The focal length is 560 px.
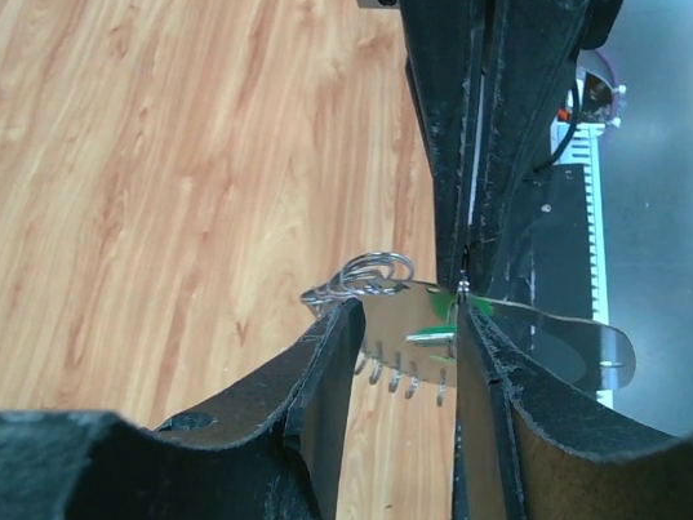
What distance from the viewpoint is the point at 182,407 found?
20.37 inches

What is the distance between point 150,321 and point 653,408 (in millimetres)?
461

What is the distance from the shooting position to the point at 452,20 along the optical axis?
0.112 m

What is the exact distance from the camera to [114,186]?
621mm

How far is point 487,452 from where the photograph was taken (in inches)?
3.53

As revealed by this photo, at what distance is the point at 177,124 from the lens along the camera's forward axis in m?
0.639

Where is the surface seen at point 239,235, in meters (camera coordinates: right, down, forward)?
(-0.106, -0.025, 0.574)

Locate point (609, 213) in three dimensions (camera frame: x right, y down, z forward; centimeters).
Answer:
(25.6, -4.5, 51.6)

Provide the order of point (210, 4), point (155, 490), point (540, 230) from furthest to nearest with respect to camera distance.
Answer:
point (210, 4) → point (540, 230) → point (155, 490)

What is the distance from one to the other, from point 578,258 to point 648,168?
126 millimetres

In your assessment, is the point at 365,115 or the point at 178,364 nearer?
the point at 178,364

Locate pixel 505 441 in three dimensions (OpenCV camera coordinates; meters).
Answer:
(0.022, 0.025, 0.075)

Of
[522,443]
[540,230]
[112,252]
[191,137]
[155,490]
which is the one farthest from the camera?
[191,137]

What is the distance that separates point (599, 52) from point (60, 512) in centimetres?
67.4

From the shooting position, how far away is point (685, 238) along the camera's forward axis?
493 millimetres

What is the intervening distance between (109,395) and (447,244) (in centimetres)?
47.7

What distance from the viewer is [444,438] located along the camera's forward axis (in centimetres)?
46.8

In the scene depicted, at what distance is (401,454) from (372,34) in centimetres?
46.4

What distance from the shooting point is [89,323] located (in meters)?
0.564

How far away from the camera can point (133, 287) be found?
571 millimetres

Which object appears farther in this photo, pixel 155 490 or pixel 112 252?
pixel 112 252

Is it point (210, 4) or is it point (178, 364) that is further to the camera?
point (210, 4)

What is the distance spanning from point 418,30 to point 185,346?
1.548ft
